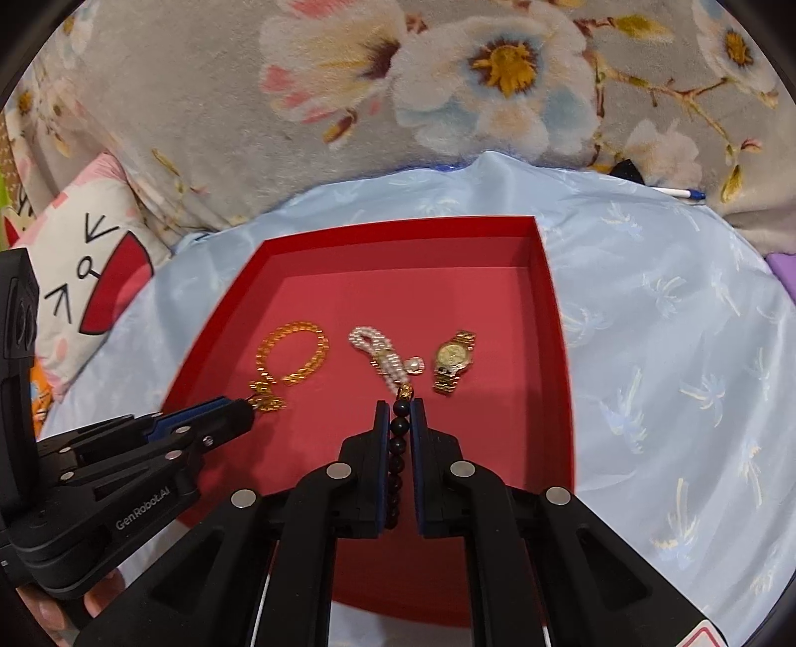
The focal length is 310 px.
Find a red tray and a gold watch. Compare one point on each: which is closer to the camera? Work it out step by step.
Red tray: pixel (421, 281), depth: about 24.8 cm
Gold watch: pixel (454, 356), depth: about 18.3 cm
Depths: 18.3 < 24.8
Answer: gold watch
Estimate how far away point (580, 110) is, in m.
0.221
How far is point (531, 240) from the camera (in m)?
0.208
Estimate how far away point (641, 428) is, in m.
0.137
